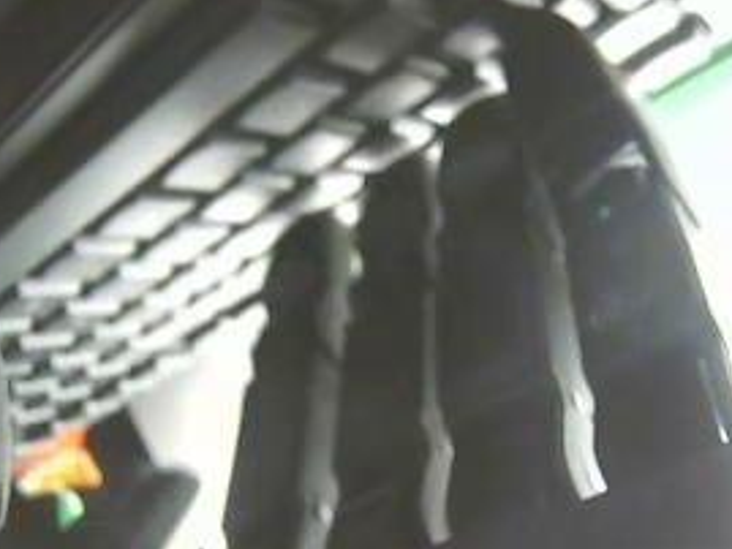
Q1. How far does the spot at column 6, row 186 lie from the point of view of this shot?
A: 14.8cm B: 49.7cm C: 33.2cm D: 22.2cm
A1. A: 14.8cm

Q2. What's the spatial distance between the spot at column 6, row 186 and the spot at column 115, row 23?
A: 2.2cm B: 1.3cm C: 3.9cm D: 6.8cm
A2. C: 3.9cm

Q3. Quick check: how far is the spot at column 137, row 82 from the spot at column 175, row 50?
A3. 0.8cm

